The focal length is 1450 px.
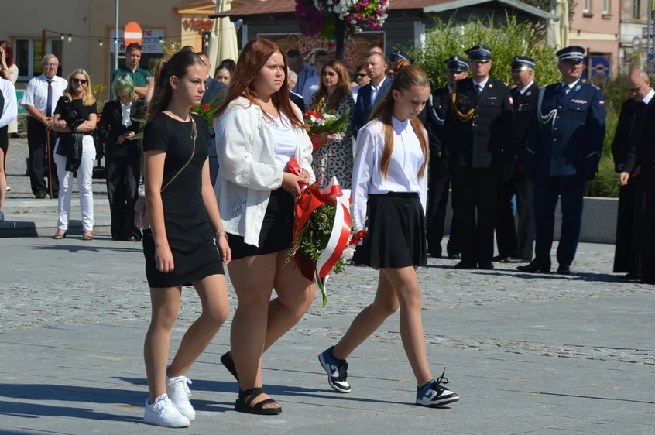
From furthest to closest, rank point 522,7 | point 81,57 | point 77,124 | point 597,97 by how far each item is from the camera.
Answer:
point 81,57
point 522,7
point 77,124
point 597,97

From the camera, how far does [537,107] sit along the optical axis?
46.7ft

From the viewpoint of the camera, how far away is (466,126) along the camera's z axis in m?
14.5

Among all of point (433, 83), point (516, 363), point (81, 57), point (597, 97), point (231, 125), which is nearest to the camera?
point (231, 125)

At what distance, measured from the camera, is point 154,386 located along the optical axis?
6560mm

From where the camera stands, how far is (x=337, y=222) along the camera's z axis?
6.96 meters

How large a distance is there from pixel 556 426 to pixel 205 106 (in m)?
5.22

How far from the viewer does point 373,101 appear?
14048 mm

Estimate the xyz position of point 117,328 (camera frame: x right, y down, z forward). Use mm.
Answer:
(-1410, 745, 9686)

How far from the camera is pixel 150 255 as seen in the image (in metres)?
6.53

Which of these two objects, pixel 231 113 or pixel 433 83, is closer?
pixel 231 113

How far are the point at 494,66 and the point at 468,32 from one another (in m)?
1.14

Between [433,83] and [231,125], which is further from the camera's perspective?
[433,83]

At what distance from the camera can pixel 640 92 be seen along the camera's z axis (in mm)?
14030

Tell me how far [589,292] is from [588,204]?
5.80m

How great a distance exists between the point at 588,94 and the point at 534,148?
75 centimetres

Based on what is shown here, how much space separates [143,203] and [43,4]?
4498 cm

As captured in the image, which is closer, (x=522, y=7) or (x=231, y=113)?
(x=231, y=113)

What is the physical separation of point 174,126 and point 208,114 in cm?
417

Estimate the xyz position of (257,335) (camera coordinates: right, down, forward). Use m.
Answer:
(-0.34, 0.57, 6.97)

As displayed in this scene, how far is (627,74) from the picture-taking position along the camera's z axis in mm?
26219

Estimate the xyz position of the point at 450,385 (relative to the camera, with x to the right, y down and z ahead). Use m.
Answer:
(0.65, 0.89, 7.67)

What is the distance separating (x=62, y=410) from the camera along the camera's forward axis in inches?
267
